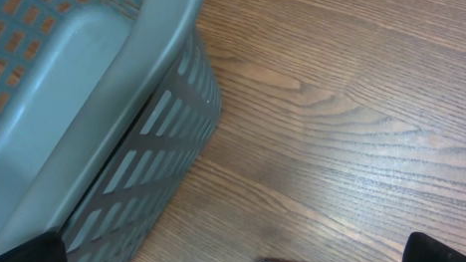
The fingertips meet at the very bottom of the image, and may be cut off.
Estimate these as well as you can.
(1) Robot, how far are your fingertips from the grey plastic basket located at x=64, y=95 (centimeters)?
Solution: 37.5 cm
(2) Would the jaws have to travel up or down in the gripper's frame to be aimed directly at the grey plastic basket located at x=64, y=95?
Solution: down
